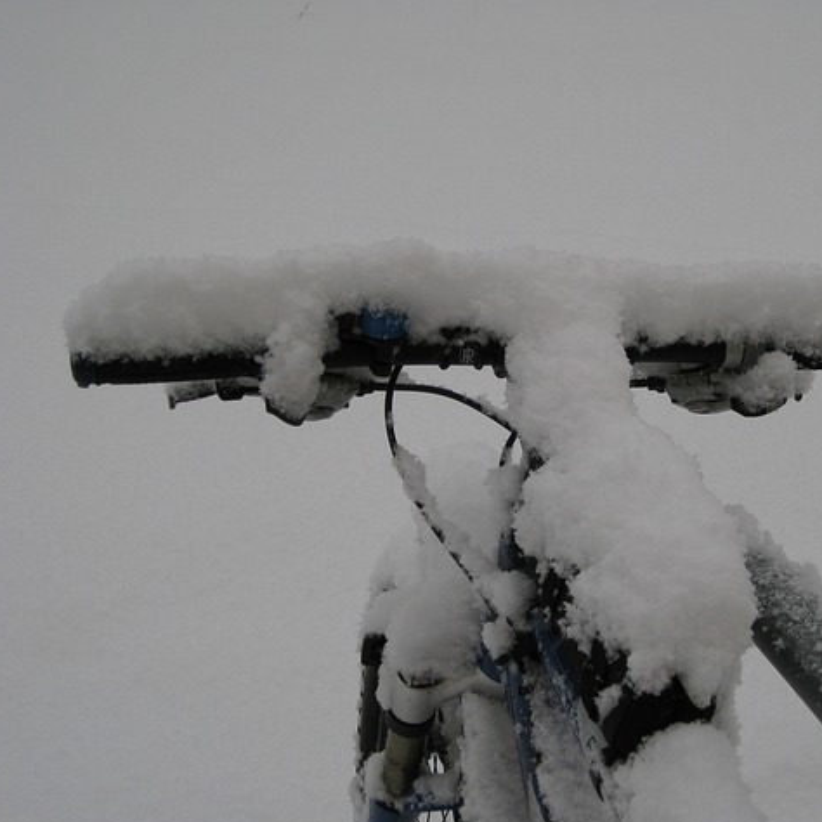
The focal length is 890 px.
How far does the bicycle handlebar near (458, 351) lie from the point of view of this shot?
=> Roughly 0.636 meters
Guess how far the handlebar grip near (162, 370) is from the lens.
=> Roughly 0.574 meters
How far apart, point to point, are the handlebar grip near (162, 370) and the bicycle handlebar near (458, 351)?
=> Roughly 0.197 meters
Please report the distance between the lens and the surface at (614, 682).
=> Roughly 0.441 meters
